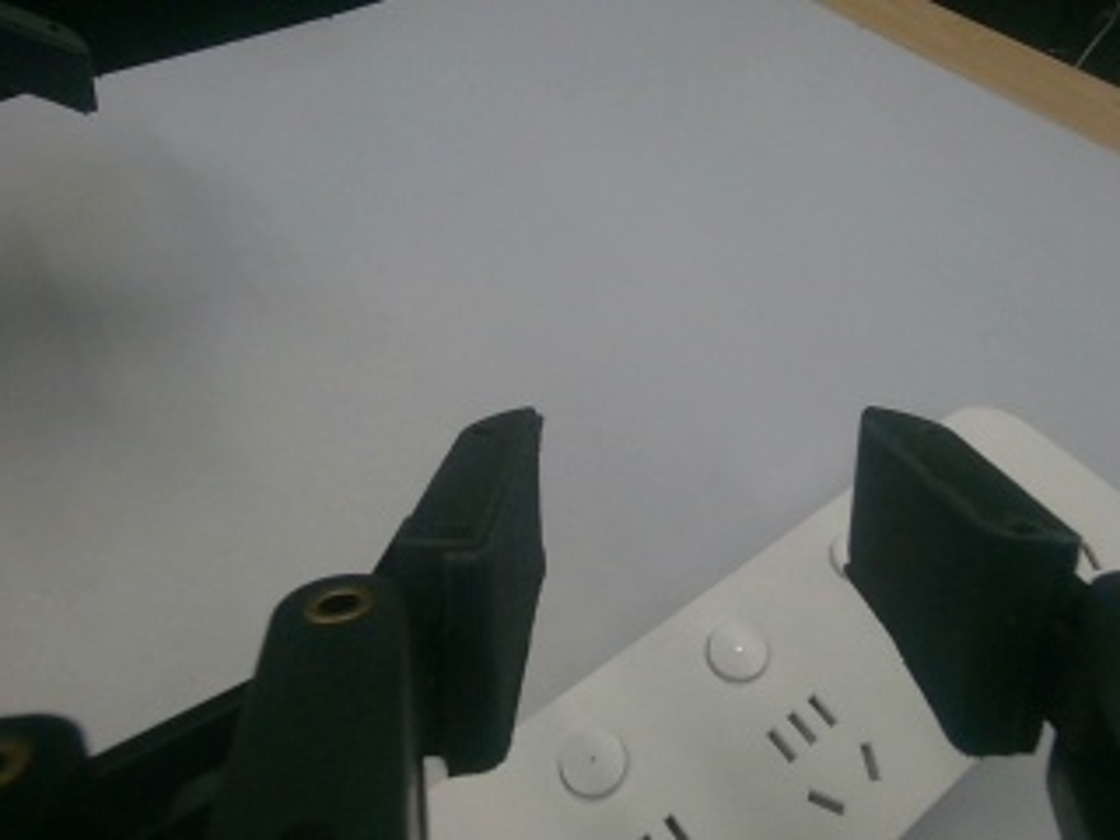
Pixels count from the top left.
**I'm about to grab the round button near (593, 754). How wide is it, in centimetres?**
1.4cm

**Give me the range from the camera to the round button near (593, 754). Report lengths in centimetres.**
16.6cm

